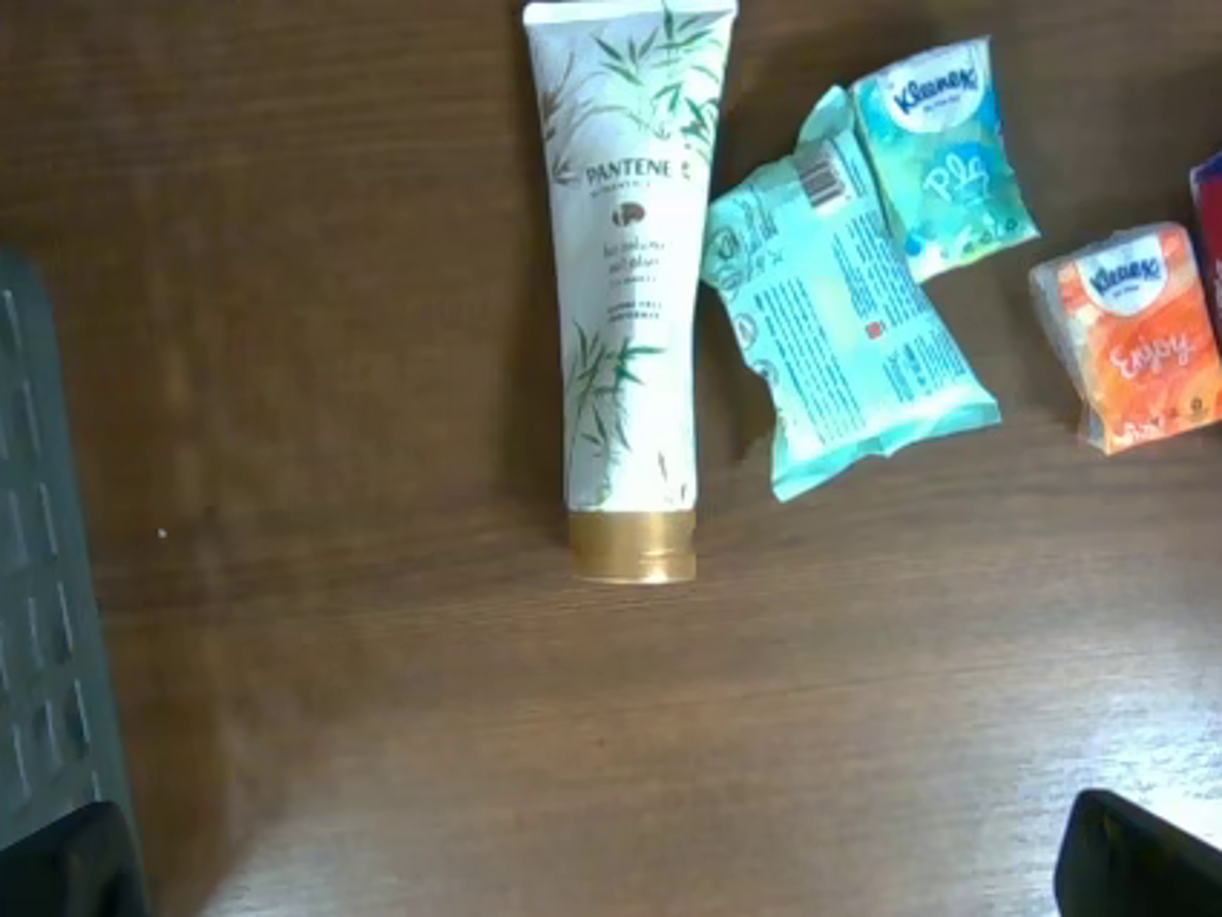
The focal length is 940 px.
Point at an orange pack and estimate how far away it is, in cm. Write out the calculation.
Position in the image: (1117, 291)
Endpoints: (1103, 241), (1161, 434)
Size in the image = sqrt((1161 - 1103)**2 + (434 - 241)**2) = 202 px
Real size ~ 7.4 cm
Depth = focal length * real size / size in the image = 940 * 7.4 / 202 = 34.4 cm
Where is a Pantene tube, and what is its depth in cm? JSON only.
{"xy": [625, 53], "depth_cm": 32.9}
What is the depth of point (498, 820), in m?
0.397
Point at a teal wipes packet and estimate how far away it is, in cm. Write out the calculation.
Position in the image: (849, 349)
Endpoints: (780, 161), (888, 455)
Size in the image = sqrt((888 - 780)**2 + (455 - 161)**2) = 313 px
Real size ~ 11.2 cm
Depth = focal length * real size / size in the image = 940 * 11.2 / 313 = 33.6 cm
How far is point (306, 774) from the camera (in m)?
0.393
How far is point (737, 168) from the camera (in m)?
0.357
